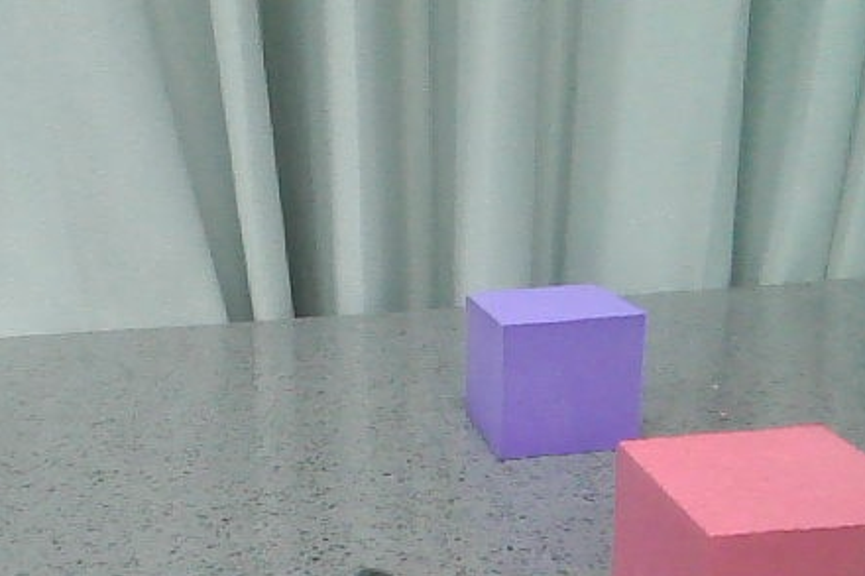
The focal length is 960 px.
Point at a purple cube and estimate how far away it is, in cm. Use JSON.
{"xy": [551, 350], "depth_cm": 39.5}
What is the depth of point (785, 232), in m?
0.672
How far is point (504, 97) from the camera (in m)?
0.624
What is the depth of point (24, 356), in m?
0.594
